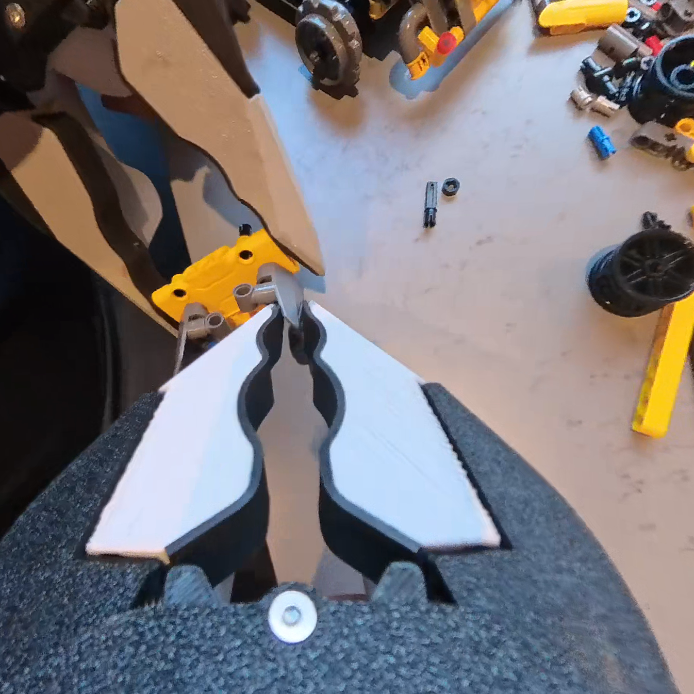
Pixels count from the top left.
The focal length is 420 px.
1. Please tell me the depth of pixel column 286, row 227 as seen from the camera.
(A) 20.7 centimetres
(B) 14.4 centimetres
B
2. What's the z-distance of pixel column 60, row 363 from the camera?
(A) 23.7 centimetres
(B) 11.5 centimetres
A
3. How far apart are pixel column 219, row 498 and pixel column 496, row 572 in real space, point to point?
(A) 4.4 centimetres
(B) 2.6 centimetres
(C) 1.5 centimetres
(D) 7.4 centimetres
A
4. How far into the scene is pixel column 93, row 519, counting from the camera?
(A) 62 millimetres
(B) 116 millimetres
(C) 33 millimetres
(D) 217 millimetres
A
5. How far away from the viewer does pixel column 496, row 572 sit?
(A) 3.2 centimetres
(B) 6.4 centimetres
B
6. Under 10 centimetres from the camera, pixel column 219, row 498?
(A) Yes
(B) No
A
